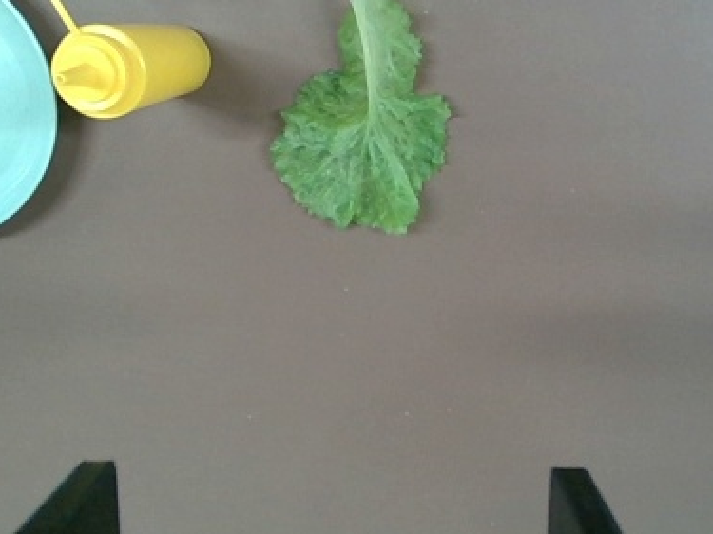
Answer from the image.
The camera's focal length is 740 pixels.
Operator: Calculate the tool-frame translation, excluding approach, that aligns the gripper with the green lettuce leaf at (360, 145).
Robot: Left 5 mm, up 68 mm.
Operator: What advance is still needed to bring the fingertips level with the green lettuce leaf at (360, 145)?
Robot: About 346 mm.
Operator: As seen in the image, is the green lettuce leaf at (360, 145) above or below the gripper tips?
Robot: Above.
